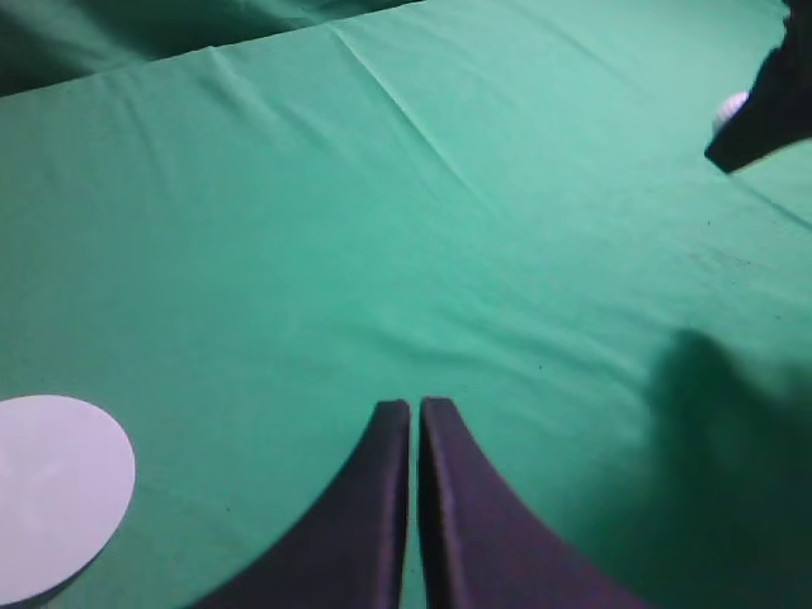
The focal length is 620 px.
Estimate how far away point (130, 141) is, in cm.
55.0
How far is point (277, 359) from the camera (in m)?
0.411
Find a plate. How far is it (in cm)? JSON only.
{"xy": [57, 490], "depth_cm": 34.7}
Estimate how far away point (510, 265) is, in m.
0.468
